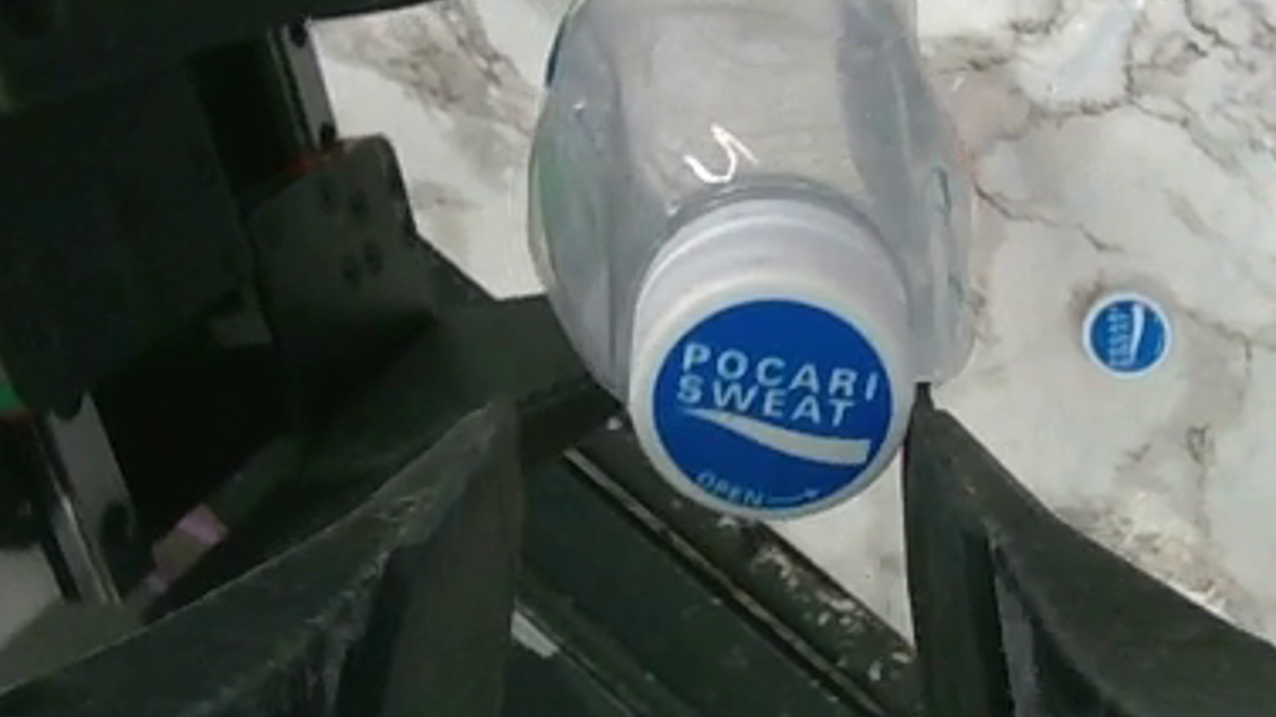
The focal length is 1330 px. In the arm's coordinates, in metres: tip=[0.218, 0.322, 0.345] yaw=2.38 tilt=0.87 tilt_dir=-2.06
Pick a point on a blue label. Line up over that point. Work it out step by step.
Blue label: pixel (770, 397)
Where the gripper would land: (712, 436)
Error right in the image ~ 0.009 m
Error up in the image ~ 0.006 m
Image right, in the arm's axes = (cos(yaw), sin(yaw)) = (cos(2.38), sin(2.38)) = (-0.724, 0.690)
Image up, in the arm's axes = (-sin(yaw), cos(yaw)) = (-0.690, -0.724)
Move = error right * image right + error up * image up = 0.009 * (-0.724, 0.690) + 0.006 * (-0.690, -0.724) = (-0.011, 0.002) m
New position = tip + move = (0.218, 0.322) + (-0.011, 0.002) = (0.207, 0.324) m
Length of the move = sqrt((-0.011)**2 + 0.002**2) = 0.011 m
Lined up before the move (within 0.02 m)? 0.011 < 0.02, so yes
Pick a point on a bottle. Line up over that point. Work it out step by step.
Bottle: pixel (746, 167)
Where the gripper would land: (712, 436)
Error right in the image ~ -0.001 m
Error up in the image ~ 0.030 m
Image right, in the arm's axes = (cos(yaw), sin(yaw)) = (cos(2.38), sin(2.38)) = (-0.724, 0.690)
Image up, in the arm's axes = (-sin(yaw), cos(yaw)) = (-0.690, -0.724)
Move = error right * image right + error up * image up = -0.001 * (-0.724, 0.690) + 0.030 * (-0.690, -0.724) = (-0.020, -0.022) m
New position = tip + move = (0.218, 0.322) + (-0.020, -0.022) = (0.198, 0.300) m
Length of the move = sqrt((-0.020)**2 + (-0.022)**2) = 0.030 m
Lined up before the move (within 0.02 m)? 0.030 >= 0.02, so no
